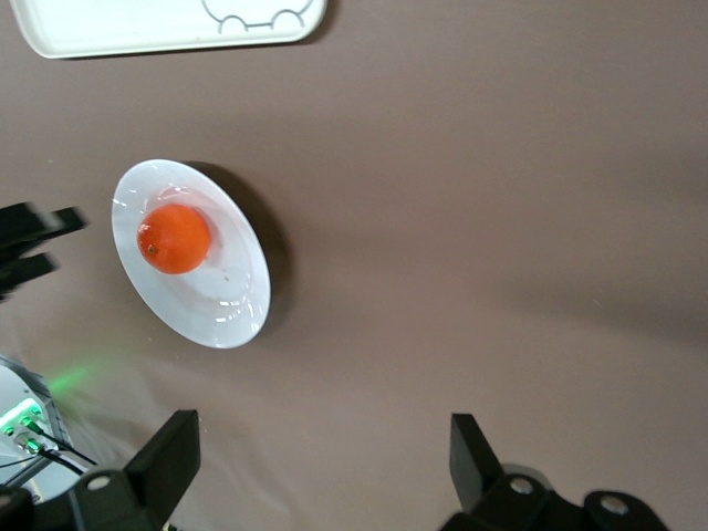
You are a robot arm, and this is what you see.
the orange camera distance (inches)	17.3
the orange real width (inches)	2.9
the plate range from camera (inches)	20.2
